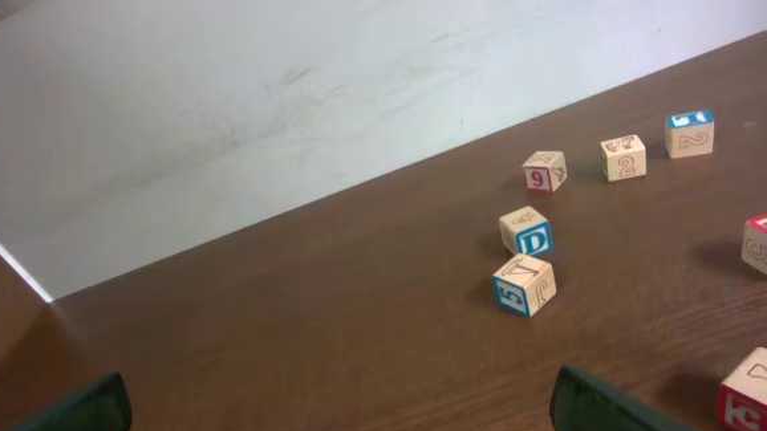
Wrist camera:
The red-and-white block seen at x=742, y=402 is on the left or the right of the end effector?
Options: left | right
right
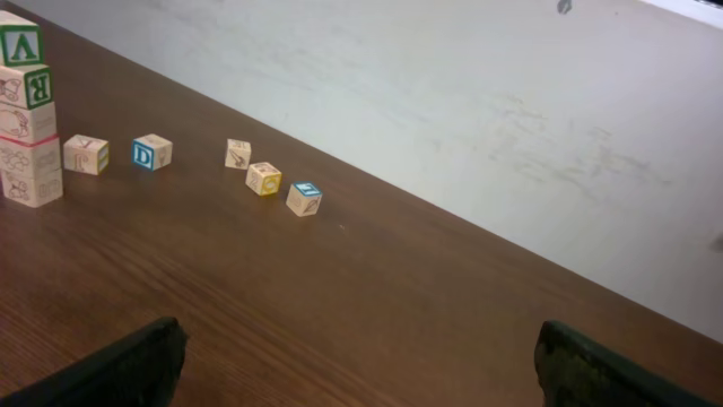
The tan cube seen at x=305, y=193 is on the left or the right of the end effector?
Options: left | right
left
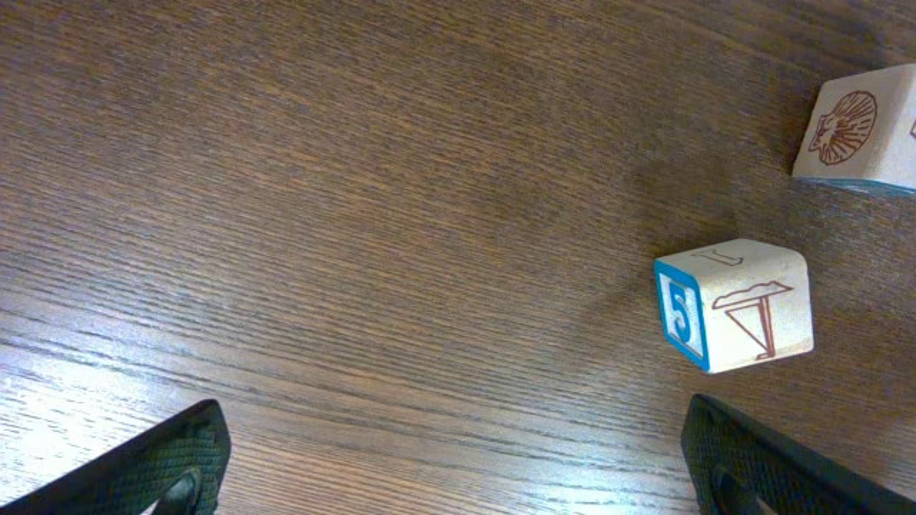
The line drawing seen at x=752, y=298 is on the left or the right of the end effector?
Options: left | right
right
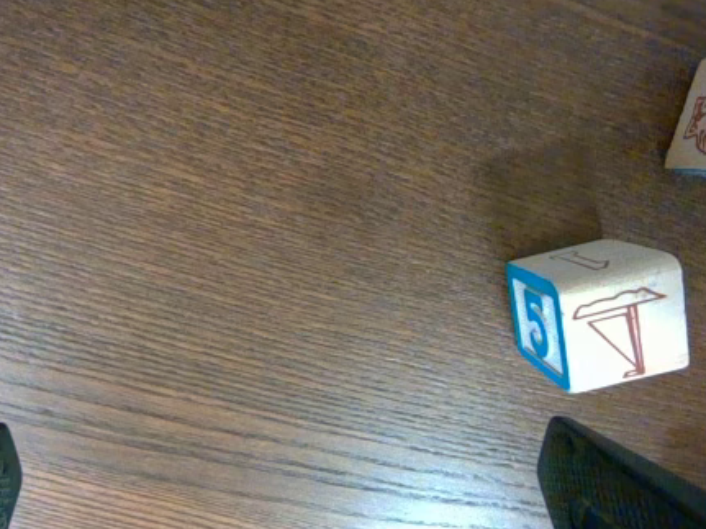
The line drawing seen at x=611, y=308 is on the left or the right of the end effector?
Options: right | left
right
